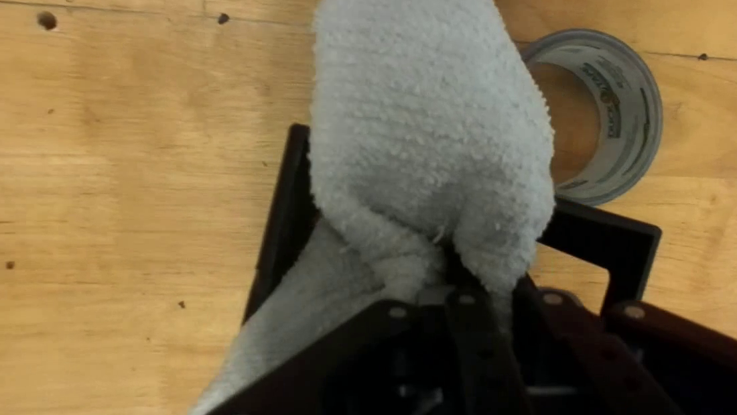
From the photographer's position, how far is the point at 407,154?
141mm

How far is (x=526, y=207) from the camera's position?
0.136 meters

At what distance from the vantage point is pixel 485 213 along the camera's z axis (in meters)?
0.139

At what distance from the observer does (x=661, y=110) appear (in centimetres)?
25.3

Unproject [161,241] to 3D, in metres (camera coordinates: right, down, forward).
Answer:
(-0.118, 0.020, 0.286)

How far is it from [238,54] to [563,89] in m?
0.193

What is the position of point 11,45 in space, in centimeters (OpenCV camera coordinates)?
(-18.7, -8.5, 26.8)

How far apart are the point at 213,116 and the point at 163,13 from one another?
59 millimetres

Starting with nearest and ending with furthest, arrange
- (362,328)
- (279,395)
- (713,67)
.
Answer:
(279,395) → (362,328) → (713,67)

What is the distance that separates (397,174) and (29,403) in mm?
278

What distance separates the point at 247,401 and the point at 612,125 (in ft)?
0.896

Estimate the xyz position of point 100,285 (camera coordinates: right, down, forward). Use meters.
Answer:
(-0.151, 0.044, 0.286)

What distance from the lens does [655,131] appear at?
0.255 m

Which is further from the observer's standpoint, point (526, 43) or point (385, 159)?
point (526, 43)

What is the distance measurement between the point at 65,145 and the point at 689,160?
0.372 meters

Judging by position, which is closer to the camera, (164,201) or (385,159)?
(385,159)

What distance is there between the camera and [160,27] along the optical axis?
0.896ft

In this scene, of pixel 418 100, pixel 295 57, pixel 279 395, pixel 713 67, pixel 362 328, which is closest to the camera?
pixel 279 395

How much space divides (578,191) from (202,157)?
0.214m

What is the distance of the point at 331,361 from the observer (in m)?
0.101

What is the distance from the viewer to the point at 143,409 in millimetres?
296

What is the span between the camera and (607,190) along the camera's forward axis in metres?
0.263

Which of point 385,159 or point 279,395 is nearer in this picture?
point 279,395
